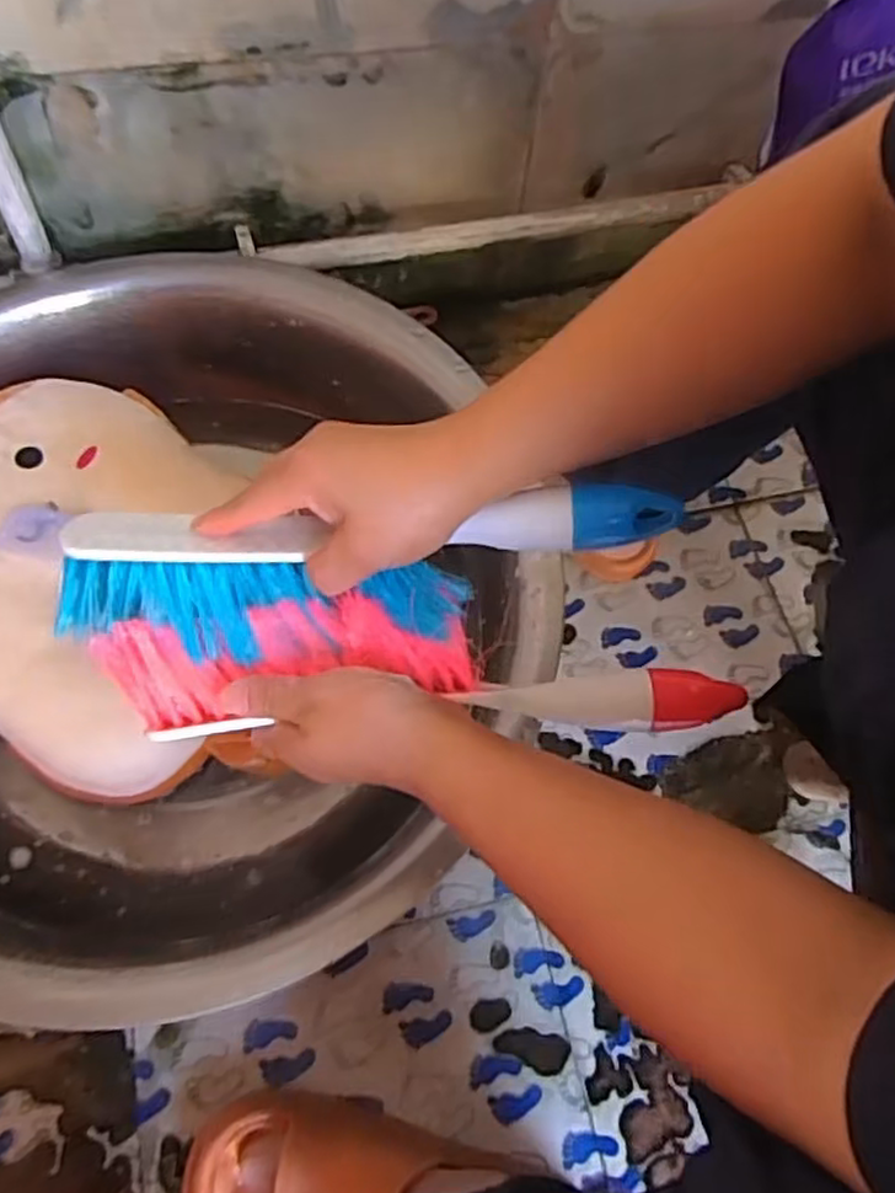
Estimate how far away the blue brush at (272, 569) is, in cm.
40.4
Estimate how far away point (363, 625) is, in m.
0.38
